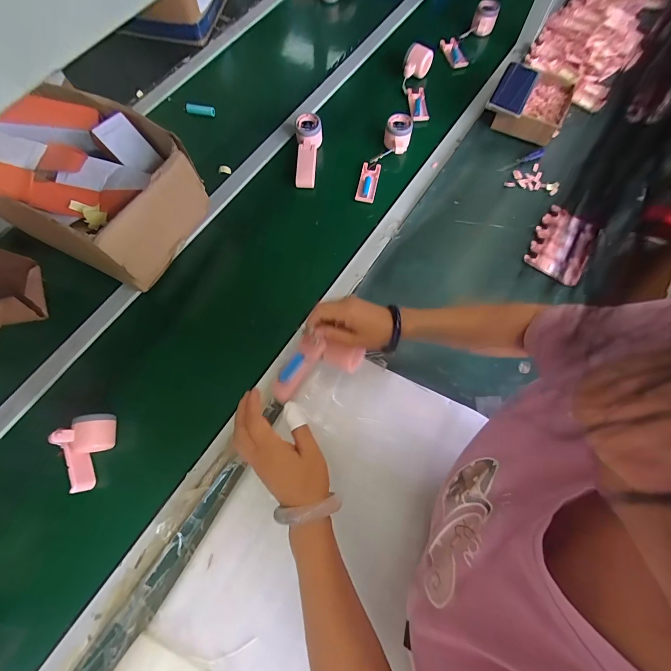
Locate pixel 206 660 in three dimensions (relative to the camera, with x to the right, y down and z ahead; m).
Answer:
(-0.177, 0.446, 0.454)

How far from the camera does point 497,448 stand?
0.313 metres

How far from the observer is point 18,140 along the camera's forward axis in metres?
0.568

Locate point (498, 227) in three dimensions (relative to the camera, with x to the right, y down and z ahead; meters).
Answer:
(0.353, -0.235, 0.717)

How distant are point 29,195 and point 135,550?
1.956ft

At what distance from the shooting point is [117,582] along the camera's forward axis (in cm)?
48.9

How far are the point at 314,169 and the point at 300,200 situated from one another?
0.247 feet

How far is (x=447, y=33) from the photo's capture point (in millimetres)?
1393

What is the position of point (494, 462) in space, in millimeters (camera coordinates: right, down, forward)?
(146, 116, 303)

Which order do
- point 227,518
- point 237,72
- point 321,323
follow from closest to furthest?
1. point 321,323
2. point 227,518
3. point 237,72

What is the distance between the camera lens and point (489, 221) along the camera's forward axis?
713 millimetres

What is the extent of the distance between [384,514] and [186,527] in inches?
12.01

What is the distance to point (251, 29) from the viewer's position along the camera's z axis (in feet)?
3.290

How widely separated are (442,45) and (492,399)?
0.947m

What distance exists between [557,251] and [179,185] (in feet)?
2.432

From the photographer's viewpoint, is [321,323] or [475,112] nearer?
[321,323]

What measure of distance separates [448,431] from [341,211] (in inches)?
21.44

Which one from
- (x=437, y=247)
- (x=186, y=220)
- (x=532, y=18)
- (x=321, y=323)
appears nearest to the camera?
(x=321, y=323)

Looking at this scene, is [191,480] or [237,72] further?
[237,72]

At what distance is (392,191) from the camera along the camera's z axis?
756mm

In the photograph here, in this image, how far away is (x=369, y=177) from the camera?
736 millimetres

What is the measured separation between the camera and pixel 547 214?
69.2 centimetres

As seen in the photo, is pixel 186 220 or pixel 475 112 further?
pixel 475 112
